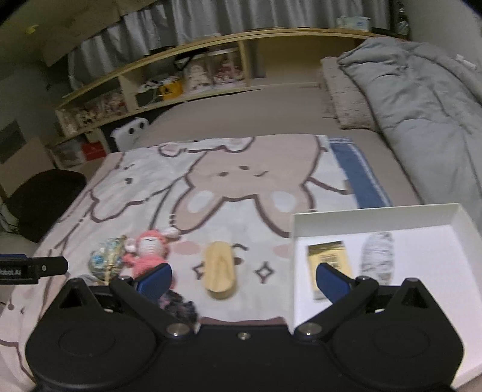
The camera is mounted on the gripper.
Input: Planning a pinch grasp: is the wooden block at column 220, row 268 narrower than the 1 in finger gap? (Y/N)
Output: N
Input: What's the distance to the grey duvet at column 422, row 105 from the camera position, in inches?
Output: 16.7 in
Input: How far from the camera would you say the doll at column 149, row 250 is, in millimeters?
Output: 326 mm
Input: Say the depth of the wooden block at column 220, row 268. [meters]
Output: 0.318 m
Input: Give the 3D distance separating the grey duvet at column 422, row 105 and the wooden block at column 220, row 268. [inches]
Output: 25.5 in
